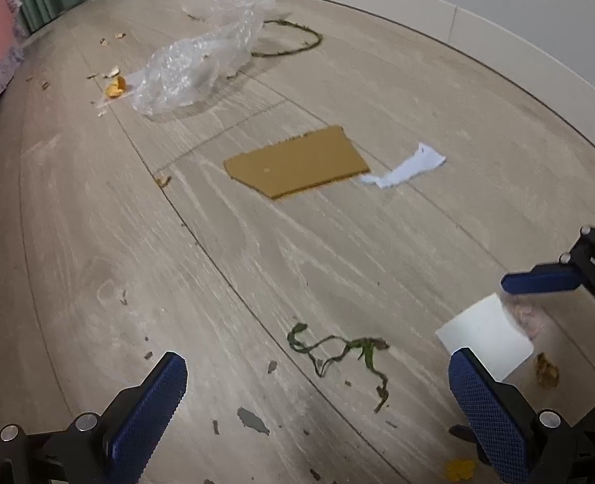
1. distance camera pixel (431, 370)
about 0.183 m
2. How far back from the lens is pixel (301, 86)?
about 0.353 m
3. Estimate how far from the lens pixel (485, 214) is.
about 0.245 m
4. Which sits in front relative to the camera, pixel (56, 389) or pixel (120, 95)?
pixel (56, 389)
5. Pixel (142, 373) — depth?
about 0.191 m
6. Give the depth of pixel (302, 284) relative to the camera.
about 0.221 m
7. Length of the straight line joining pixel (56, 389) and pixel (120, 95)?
about 0.396 m
